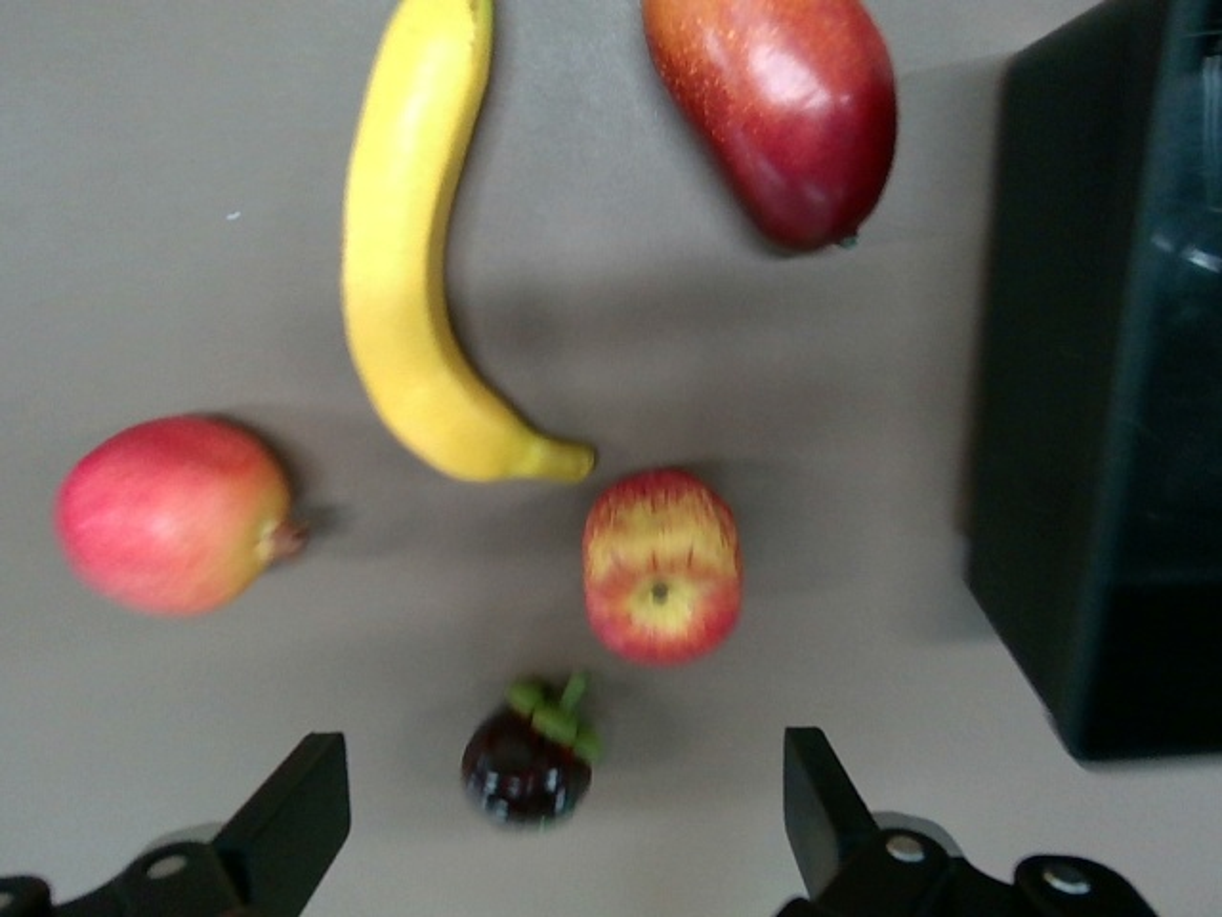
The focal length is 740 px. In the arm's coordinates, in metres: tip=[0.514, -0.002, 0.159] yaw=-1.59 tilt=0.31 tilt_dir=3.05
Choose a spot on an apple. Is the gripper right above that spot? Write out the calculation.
Apple: pixel (659, 543)
Spot straight below the gripper: (600, 457)
Offset right in the image ≈ 0.024 m
Offset up in the image ≈ -0.014 m
Image right, in the arm's axes = (cos(yaw), sin(yaw)) = (cos(-1.59), sin(-1.59)) = (-0.019, -1.000)
Image up, in the arm's axes = (-sin(yaw), cos(yaw)) = (1.000, -0.019)
Move = offset right × image right + offset up × image up = 0.024 × (-0.019, -1.000) + (-0.014) × (1.000, -0.019) = (-0.014, -0.024) m
Target = tip + move = (0.514, -0.002) + (-0.014, -0.024) = (0.500, -0.026) m
Distance to move = √((-0.014)² + (-0.024)²) = 0.028 m
Lined up (within 0.02 m)? 0.028 ≥ 0.02, so no
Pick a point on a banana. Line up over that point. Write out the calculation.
Banana: pixel (426, 392)
Spot straight below the gripper: (600, 457)
Offset right in the image ≈ -0.064 m
Offset up in the image ≈ 0.040 m
Image right, in the arm's axes = (cos(yaw), sin(yaw)) = (cos(-1.59), sin(-1.59)) = (-0.019, -1.000)
Image up, in the arm's axes = (-sin(yaw), cos(yaw)) = (1.000, -0.019)
Move = offset right × image right + offset up × image up = -0.064 × (-0.019, -1.000) + 0.040 × (1.000, -0.019) = (0.041, 0.063) m
Target = tip + move = (0.514, -0.002) + (0.041, 0.063) = (0.555, 0.061) m
Distance to move = √(0.041² + 0.063²) = 0.075 m
Lined up to begin with (within 0.02 m)? 0.075 ≥ 0.02, so no
